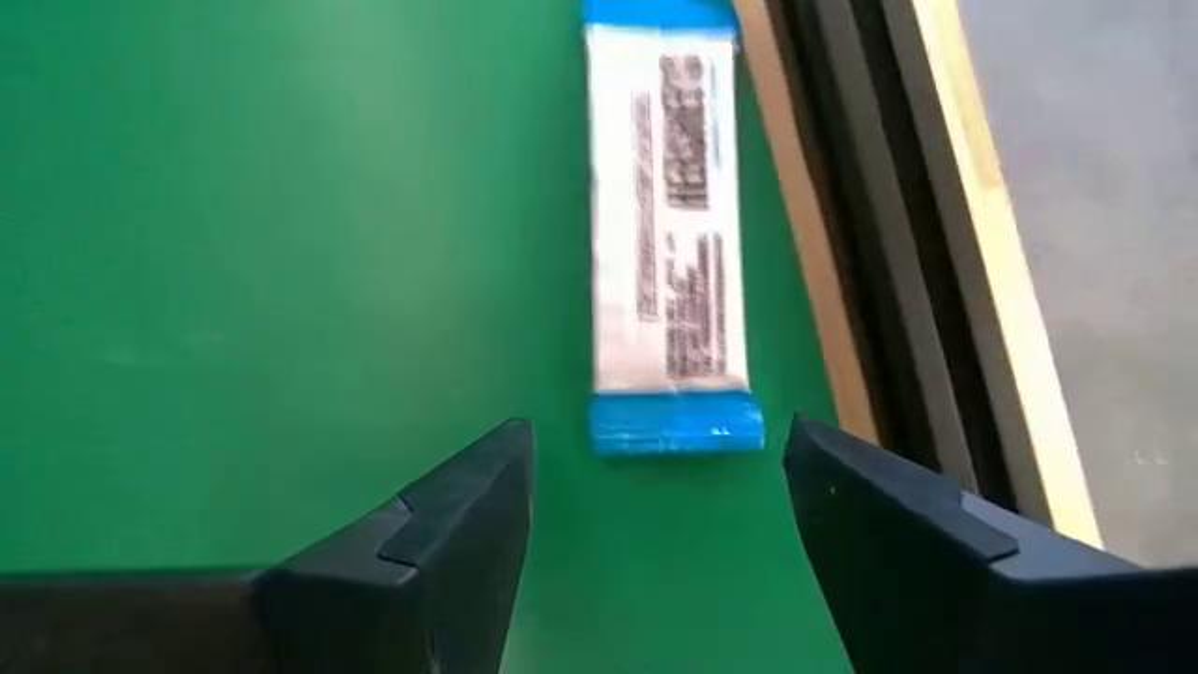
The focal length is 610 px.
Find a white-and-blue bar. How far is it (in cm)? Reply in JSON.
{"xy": [669, 236], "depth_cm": 12.2}
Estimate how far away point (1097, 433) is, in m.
0.138
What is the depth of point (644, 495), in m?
0.126
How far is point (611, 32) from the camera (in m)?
0.125
